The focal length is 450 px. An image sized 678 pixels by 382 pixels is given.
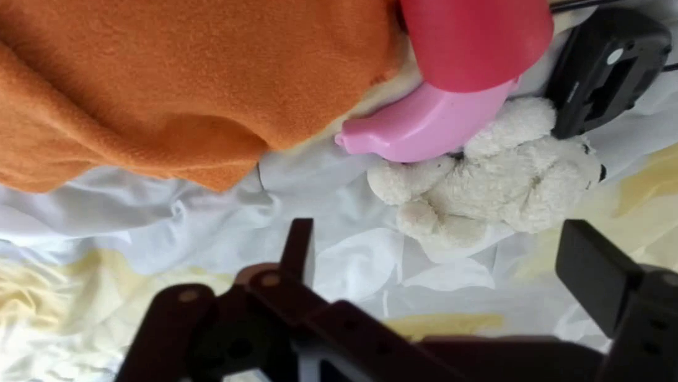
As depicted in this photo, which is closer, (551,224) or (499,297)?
(551,224)

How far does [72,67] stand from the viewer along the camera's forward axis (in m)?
0.181

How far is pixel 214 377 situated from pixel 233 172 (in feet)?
0.847

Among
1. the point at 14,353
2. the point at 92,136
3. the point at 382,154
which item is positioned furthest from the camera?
the point at 14,353

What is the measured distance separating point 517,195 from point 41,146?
13.20 inches

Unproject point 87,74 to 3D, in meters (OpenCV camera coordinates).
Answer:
(-0.100, -0.046, 0.184)

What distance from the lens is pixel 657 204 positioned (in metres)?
0.498

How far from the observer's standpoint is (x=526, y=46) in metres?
0.223

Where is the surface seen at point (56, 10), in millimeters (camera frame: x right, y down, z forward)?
(-99, -63, 161)

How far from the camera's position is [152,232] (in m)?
0.449

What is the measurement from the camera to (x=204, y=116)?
249mm

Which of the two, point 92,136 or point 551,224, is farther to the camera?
point 551,224

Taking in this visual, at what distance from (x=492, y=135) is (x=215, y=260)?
1.035 ft

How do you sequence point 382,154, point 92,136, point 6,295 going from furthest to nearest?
point 6,295, point 382,154, point 92,136

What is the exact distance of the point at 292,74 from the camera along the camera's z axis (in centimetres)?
23.4

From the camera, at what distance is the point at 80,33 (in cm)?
17.0

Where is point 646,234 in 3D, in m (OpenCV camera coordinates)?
(0.380, 0.054, 0.554)

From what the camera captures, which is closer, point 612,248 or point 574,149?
point 612,248

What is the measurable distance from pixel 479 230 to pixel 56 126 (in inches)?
13.57

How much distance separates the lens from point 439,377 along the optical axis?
0.243 ft

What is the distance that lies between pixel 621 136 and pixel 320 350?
408 mm

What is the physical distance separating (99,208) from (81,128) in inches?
9.16

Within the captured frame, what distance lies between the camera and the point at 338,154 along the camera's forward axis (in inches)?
14.78
